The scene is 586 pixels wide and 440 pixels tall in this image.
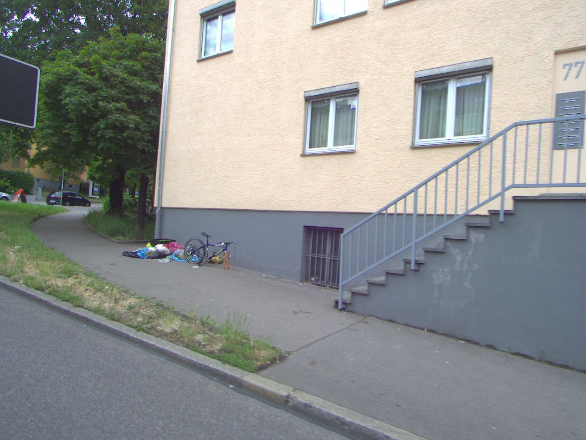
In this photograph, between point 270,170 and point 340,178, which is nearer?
point 340,178

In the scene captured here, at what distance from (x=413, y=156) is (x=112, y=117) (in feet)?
27.2

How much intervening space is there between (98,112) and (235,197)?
201 inches

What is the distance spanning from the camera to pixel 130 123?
1067 centimetres

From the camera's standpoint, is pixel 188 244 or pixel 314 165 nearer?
pixel 314 165

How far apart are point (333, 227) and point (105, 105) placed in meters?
7.56

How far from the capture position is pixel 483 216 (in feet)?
19.3

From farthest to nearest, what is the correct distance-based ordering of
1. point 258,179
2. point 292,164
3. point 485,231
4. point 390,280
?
point 258,179
point 292,164
point 390,280
point 485,231

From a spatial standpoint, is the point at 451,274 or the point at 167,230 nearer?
the point at 451,274

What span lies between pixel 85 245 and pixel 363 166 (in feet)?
27.3

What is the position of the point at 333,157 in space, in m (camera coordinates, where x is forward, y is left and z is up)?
(7.62, -0.87, 1.27)

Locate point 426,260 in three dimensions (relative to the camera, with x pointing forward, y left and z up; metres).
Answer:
(5.16, -1.96, -0.57)

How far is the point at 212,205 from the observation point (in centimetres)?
960

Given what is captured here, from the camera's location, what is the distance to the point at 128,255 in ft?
29.9

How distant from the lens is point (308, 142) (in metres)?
8.17

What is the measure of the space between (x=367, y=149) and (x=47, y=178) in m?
62.3

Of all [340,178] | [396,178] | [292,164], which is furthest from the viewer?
[292,164]

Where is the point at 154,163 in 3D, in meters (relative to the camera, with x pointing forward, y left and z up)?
(12.16, 4.48, 1.75)

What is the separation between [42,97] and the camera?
11312mm

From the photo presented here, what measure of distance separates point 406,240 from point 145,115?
9515mm

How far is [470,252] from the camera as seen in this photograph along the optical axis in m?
4.83

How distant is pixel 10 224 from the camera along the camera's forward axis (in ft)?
41.8

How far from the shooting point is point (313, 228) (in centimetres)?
801
